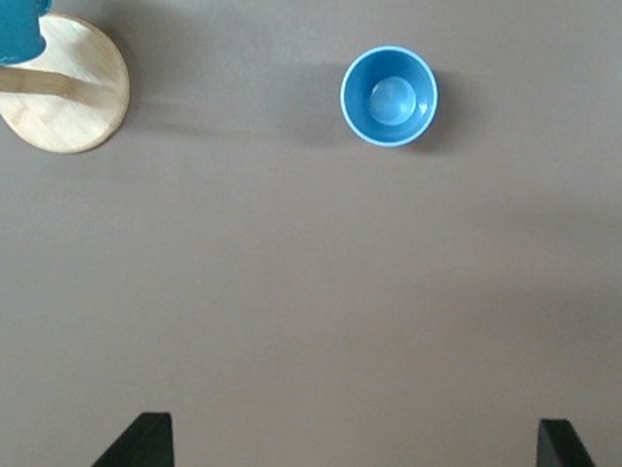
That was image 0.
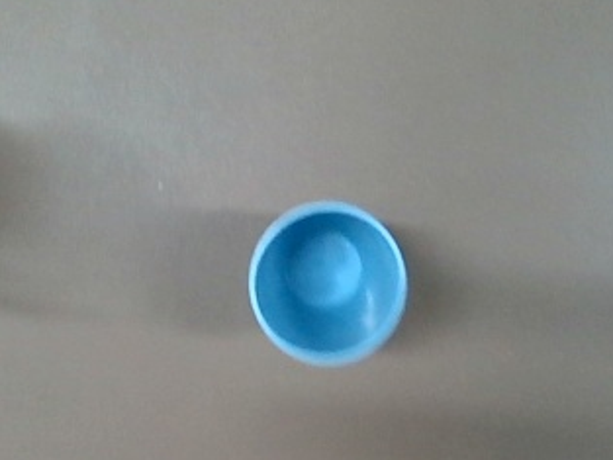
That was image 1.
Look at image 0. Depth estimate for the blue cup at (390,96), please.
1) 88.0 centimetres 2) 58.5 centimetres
2) 58.5 centimetres
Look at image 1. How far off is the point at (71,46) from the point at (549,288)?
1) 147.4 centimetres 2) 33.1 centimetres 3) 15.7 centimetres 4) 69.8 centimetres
2) 33.1 centimetres
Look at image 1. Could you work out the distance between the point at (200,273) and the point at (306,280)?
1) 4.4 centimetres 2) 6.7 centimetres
2) 6.7 centimetres
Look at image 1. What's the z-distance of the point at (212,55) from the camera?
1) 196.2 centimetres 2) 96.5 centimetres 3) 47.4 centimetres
3) 47.4 centimetres
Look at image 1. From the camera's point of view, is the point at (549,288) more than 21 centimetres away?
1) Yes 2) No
1) Yes
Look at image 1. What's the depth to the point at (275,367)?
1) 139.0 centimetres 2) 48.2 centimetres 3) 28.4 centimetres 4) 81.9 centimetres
2) 48.2 centimetres
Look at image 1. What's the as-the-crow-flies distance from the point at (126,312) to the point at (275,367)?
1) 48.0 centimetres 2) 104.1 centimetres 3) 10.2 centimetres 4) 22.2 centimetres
3) 10.2 centimetres
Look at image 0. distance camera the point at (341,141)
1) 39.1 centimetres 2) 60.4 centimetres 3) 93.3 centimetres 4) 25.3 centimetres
2) 60.4 centimetres
